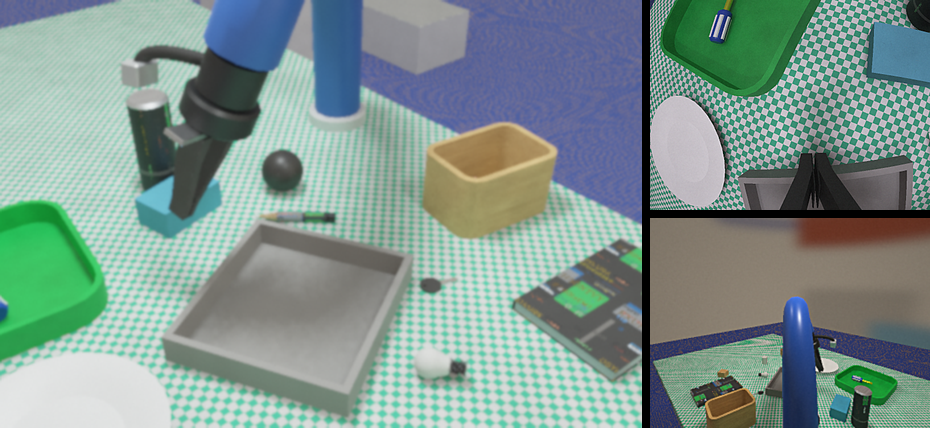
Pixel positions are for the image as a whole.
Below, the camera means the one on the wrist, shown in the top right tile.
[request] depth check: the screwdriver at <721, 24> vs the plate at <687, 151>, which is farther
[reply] the plate
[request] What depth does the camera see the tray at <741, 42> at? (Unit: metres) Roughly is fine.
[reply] 0.25 metres
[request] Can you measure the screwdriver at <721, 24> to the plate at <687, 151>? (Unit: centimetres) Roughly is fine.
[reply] 21 centimetres
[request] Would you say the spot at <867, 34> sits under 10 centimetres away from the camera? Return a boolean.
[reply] false
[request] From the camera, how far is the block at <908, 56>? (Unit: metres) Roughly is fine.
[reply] 0.16 metres
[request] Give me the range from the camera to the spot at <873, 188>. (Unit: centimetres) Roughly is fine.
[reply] 20 centimetres
